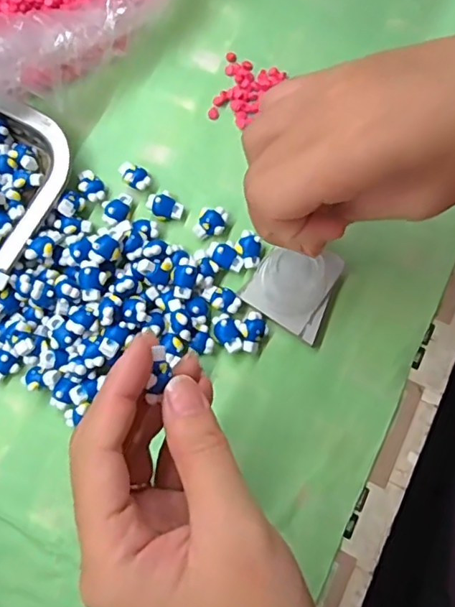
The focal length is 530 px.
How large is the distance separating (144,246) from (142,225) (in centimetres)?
1.6

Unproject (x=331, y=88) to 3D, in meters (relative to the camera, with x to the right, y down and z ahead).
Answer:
(0.041, -0.086, 0.204)

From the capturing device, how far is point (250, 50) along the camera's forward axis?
0.334 meters

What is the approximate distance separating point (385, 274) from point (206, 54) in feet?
0.599

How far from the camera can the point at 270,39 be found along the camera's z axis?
335 millimetres

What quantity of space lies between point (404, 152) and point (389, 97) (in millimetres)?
22

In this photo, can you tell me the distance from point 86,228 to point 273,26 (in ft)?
0.600

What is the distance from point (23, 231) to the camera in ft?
0.993

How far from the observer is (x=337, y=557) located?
0.946 feet

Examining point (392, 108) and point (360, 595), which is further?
point (360, 595)

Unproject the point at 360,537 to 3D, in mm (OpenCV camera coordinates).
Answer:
(68, 120, 289)

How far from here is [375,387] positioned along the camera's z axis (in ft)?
0.978

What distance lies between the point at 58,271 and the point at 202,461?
0.524 ft

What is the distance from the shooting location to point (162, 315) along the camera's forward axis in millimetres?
296

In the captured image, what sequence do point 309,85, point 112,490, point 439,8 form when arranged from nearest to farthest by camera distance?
point 112,490 → point 309,85 → point 439,8

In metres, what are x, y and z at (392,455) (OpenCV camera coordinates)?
(0.088, 0.079, 0.295)

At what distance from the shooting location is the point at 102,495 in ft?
0.582

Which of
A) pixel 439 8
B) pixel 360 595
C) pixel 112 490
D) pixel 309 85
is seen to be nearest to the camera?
pixel 112 490

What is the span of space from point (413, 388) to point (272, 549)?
0.489 ft

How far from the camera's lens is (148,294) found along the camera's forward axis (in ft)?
0.974

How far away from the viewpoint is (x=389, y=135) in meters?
0.183

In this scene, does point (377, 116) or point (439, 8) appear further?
point (439, 8)
